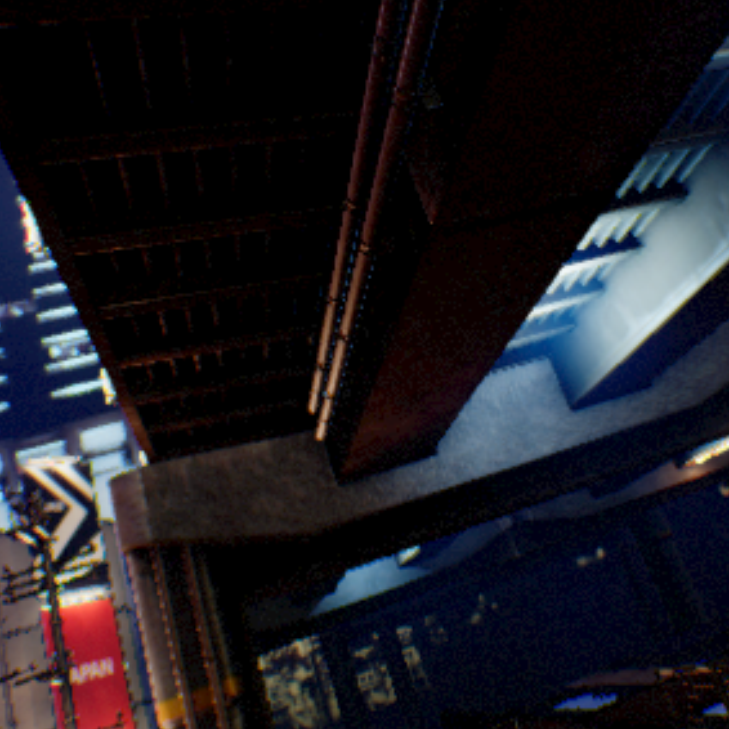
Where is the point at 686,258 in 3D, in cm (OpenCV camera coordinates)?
(520, -173, 1269)

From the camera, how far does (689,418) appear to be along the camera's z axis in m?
20.2

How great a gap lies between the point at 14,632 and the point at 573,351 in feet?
64.1

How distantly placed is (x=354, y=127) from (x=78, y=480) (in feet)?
83.7

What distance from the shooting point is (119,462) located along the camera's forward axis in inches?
2252

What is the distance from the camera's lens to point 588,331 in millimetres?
16572

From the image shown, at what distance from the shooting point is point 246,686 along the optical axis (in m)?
16.8

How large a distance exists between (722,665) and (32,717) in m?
20.3

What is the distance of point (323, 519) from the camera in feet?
56.1

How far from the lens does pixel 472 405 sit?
1823cm

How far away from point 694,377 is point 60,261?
1492cm

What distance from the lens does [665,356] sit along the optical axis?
16.8 metres

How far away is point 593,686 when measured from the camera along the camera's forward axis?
36373 mm

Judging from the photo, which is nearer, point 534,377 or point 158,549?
point 158,549

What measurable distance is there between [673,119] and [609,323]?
599 cm

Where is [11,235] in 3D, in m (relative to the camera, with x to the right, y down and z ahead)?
(-25.32, -9.80, 61.85)

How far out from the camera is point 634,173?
37.6 ft

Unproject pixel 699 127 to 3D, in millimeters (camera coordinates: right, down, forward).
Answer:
(4570, -3236, 10500)

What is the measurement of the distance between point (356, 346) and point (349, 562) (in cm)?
750
